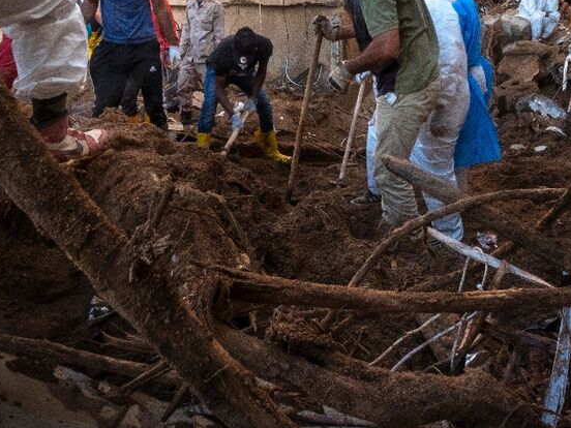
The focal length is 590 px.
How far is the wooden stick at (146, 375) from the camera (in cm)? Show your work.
Opposite edges: (120, 392), (168, 363)
Actual size ≈ 16.8 cm
Apparent size = √((168 − 120)² + (392 − 363)²) = 56 px
Depth = focal length × actual size / apparent size = 590 × 16.8 / 56 = 177.0 cm
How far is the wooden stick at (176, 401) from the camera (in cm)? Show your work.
Opposite edges: (187, 386), (163, 422)
Actual size ≈ 12.4 cm
Apparent size = √((187 − 163)² + (422 − 386)²) = 43 px
Depth = focal length × actual size / apparent size = 590 × 12.4 / 43 = 170.1 cm
